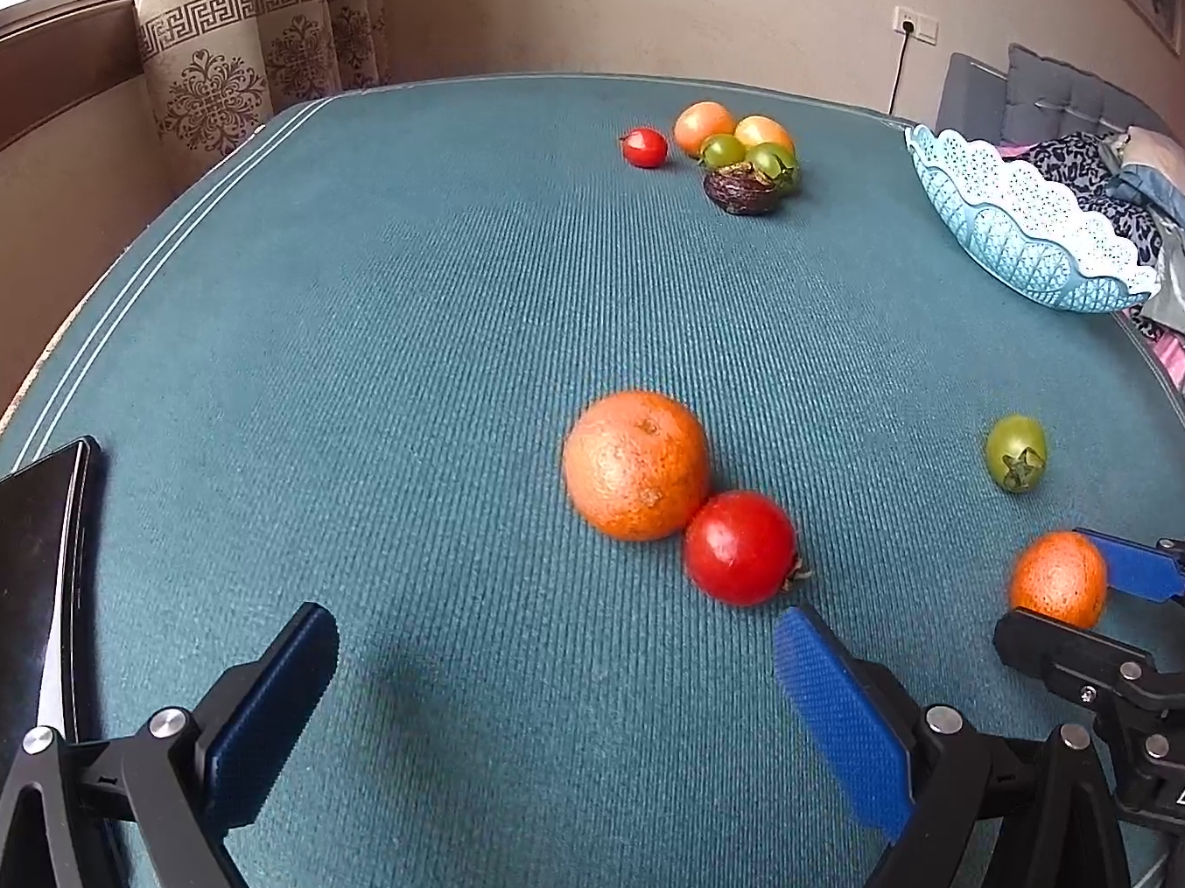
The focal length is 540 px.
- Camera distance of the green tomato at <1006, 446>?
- 5.6 inches
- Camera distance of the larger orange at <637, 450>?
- 5.0 inches
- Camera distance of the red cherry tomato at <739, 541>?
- 4.7 inches
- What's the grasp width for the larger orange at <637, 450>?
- 1.4 inches
